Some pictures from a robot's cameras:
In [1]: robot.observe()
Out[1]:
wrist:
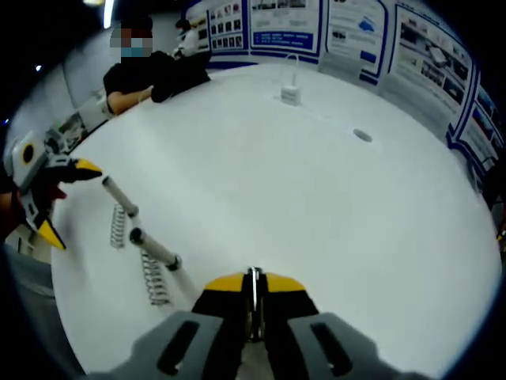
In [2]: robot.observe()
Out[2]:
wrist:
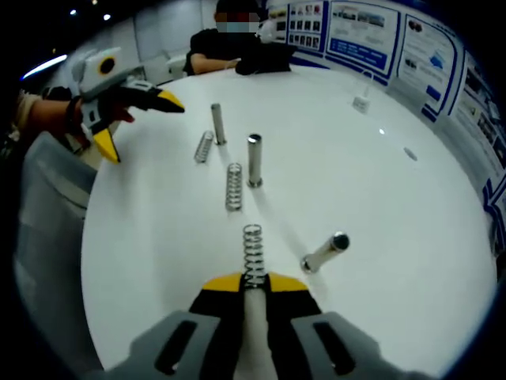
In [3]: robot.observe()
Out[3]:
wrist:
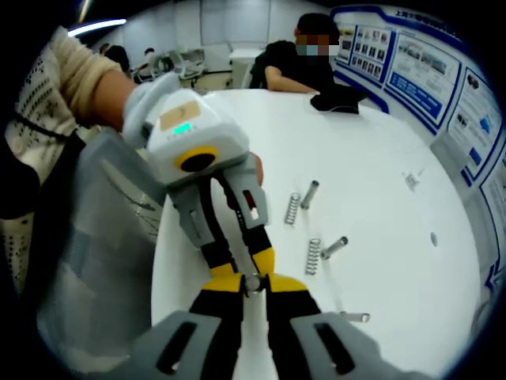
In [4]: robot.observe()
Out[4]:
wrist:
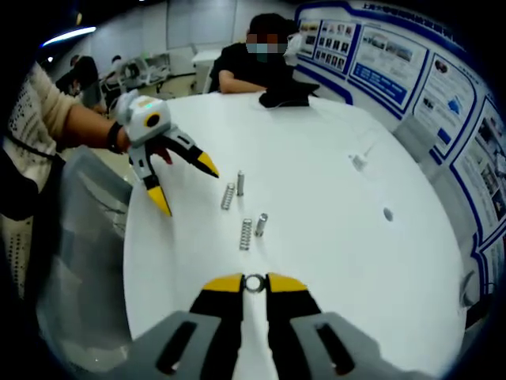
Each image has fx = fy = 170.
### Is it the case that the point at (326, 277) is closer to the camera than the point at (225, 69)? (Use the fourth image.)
Yes.

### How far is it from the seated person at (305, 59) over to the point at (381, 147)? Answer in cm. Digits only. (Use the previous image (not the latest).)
54.5

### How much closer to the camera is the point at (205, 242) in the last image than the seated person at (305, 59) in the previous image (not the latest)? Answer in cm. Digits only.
31.6

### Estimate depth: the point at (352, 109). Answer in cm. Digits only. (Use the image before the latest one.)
52.1

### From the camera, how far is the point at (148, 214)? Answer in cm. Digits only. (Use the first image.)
15.6

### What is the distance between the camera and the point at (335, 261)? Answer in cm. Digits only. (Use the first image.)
12.5

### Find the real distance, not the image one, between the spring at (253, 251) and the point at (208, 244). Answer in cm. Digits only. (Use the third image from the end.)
3.9

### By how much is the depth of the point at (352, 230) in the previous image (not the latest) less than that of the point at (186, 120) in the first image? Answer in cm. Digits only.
4.4

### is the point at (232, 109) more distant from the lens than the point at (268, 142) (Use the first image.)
Yes.

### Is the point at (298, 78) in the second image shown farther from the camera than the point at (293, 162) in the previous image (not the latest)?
Yes.

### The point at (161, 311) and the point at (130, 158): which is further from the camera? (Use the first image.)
point at (130, 158)

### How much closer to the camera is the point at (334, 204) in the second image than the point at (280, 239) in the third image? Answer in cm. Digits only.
6.8

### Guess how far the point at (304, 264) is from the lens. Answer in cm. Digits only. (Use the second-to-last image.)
20.9

